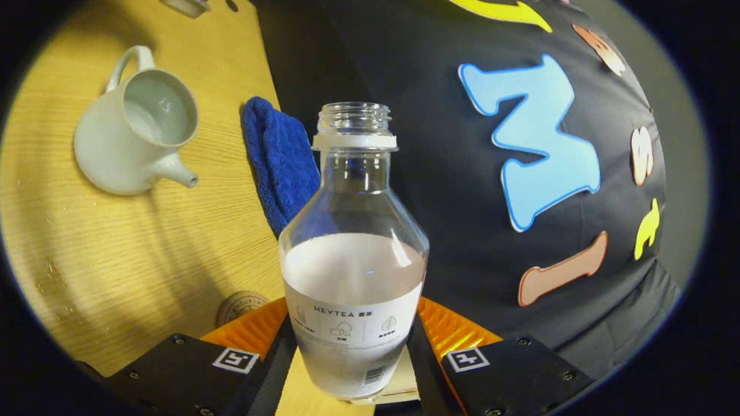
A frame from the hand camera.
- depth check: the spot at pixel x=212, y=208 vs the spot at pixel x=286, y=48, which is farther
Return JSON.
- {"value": "spot at pixel x=286, y=48"}
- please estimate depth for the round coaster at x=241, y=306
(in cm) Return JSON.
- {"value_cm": 17.5}
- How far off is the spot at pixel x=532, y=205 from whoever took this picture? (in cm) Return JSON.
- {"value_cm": 37.2}
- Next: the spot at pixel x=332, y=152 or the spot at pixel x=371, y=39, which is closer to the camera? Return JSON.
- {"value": "spot at pixel x=332, y=152"}
